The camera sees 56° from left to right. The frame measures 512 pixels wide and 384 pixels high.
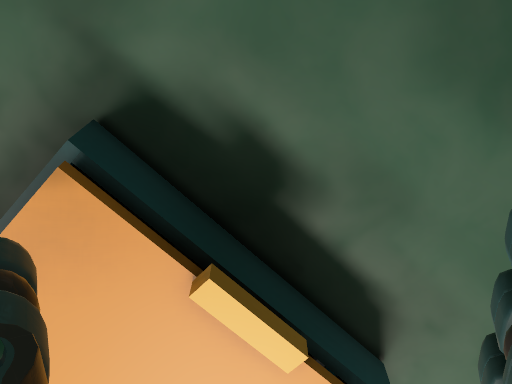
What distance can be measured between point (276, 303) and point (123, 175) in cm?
9.8

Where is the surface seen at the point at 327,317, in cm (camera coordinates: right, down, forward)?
(4.2, 7.3, 28.3)

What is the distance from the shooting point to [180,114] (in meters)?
0.239

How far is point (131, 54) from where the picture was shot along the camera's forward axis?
22.8cm

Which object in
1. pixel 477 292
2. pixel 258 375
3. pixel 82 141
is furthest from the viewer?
pixel 477 292

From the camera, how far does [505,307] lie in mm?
160

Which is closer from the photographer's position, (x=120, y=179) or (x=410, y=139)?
(x=120, y=179)

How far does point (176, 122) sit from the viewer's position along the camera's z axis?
0.241 meters

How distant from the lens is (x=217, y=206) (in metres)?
0.259

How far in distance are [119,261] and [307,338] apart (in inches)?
4.03

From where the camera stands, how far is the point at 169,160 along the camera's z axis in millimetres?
249

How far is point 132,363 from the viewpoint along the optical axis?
236 millimetres

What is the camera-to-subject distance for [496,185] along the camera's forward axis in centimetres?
25.2

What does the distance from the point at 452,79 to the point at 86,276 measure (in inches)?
7.60

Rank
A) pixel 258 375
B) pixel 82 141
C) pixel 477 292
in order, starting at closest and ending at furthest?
pixel 82 141 < pixel 258 375 < pixel 477 292

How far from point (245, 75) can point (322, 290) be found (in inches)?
5.09

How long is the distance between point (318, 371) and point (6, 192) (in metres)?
0.186

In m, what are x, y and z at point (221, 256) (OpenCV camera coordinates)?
(-0.017, 0.031, 0.237)

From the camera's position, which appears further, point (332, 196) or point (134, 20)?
point (332, 196)

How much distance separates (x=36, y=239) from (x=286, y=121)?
12.7 centimetres

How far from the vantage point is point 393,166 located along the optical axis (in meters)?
0.249

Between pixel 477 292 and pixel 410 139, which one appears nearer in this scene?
pixel 410 139

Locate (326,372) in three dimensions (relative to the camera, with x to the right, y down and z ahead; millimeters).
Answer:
(36, 91, 245)
